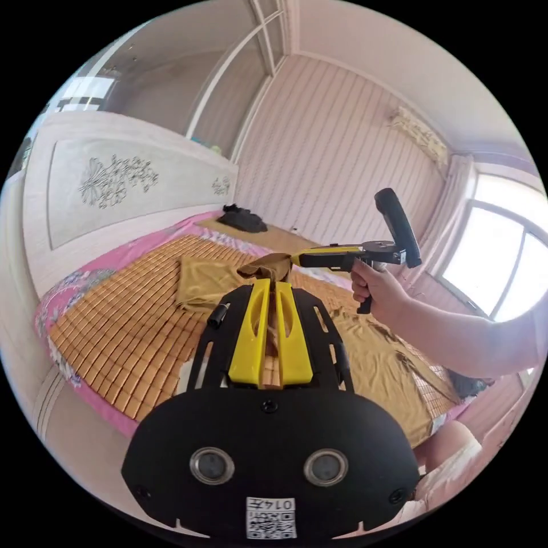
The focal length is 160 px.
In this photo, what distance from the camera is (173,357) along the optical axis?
288 millimetres

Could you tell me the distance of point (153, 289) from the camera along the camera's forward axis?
16.39 inches

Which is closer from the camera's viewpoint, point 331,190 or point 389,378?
point 389,378

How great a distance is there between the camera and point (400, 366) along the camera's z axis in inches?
20.20

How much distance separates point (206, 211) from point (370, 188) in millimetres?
1771

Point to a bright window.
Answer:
(502, 268)

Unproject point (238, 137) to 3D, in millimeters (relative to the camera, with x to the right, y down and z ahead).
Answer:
(-392, -1523, 1294)

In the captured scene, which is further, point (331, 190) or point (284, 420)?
point (331, 190)

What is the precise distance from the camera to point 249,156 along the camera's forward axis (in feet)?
4.754

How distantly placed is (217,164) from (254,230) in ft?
2.176

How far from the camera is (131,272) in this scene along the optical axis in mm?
425

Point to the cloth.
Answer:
(268, 266)

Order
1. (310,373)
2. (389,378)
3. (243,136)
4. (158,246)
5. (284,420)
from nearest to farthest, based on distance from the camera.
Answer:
1. (284,420)
2. (310,373)
3. (389,378)
4. (158,246)
5. (243,136)

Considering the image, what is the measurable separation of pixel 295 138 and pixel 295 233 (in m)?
1.112

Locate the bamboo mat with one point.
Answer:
[125, 325]

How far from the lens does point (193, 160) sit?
30.59 inches

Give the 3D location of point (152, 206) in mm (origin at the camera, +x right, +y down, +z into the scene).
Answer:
(-628, -372, 624)

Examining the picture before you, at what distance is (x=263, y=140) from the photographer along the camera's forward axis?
1.350 metres

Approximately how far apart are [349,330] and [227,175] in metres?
1.594

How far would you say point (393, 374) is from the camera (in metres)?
0.465
